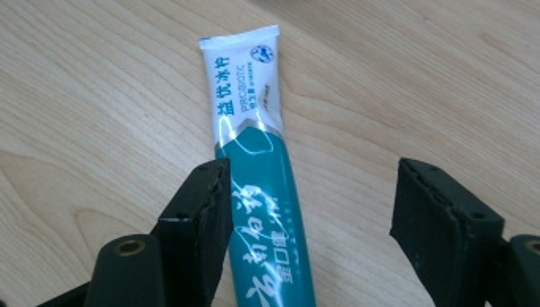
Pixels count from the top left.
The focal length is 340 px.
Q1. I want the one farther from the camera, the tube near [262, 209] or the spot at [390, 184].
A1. spot at [390, 184]

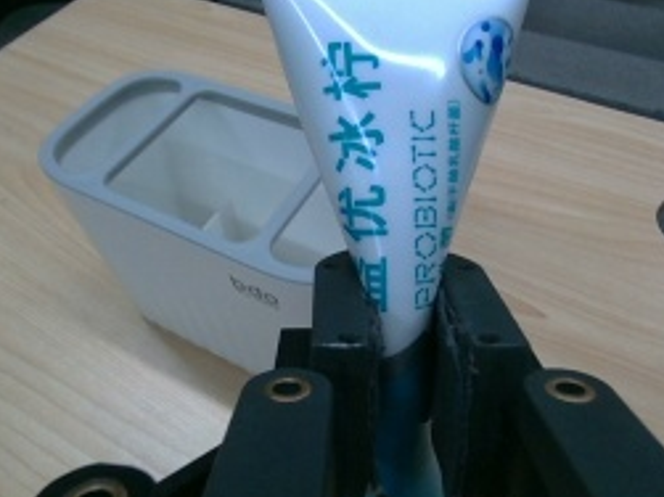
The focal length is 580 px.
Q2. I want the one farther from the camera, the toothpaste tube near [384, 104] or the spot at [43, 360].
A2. spot at [43, 360]

